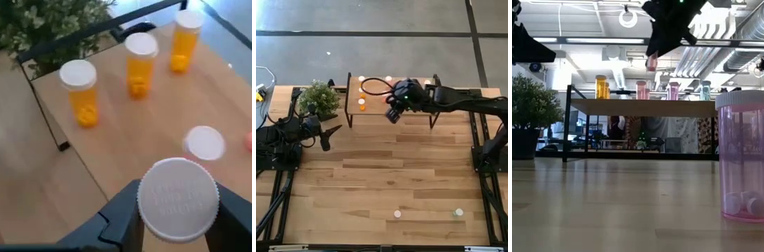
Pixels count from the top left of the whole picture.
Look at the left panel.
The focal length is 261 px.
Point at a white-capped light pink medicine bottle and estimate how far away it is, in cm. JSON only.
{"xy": [178, 199], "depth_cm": 8.1}
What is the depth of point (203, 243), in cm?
20.4
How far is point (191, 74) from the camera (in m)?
0.286
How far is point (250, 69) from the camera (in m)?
1.710
